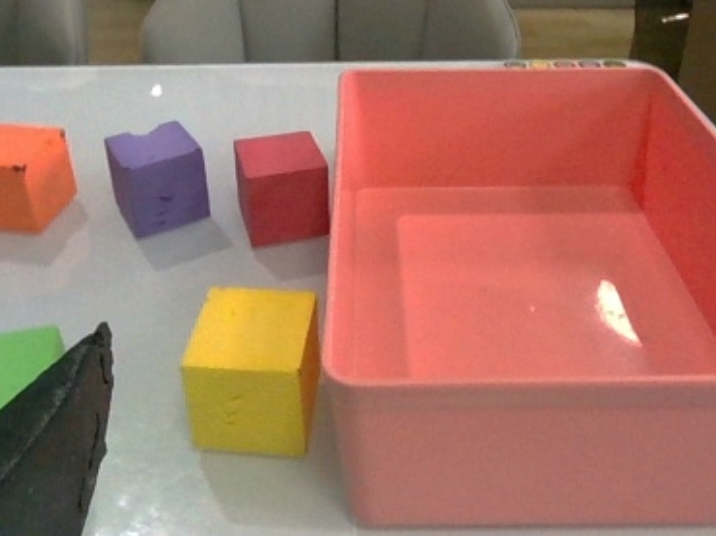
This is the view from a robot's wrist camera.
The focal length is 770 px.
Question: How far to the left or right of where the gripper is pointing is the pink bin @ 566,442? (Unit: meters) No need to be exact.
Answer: right by 0.09 meters

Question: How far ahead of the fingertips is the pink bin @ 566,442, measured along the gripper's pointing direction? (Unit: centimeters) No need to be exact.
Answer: 15 centimeters

